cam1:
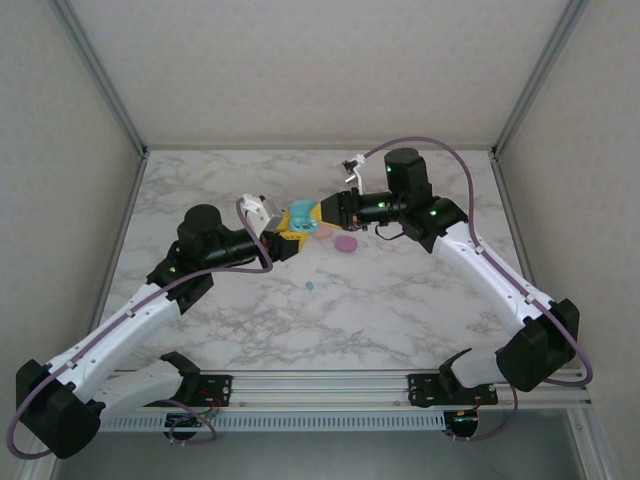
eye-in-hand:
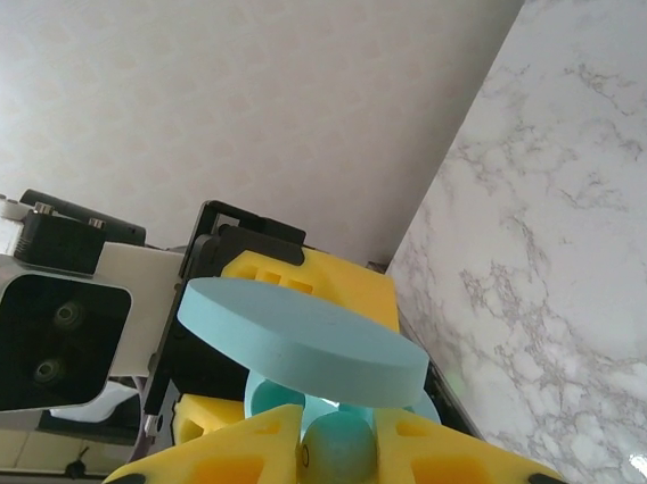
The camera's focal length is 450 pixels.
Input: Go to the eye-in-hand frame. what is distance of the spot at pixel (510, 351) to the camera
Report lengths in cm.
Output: 45.8
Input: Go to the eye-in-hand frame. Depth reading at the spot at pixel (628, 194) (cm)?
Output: 38.5
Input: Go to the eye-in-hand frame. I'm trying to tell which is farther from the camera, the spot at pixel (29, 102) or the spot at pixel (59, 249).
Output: spot at pixel (29, 102)
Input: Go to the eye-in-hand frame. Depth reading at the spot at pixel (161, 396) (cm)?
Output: 16.6
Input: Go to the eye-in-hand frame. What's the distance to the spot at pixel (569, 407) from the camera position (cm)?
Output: 38.4
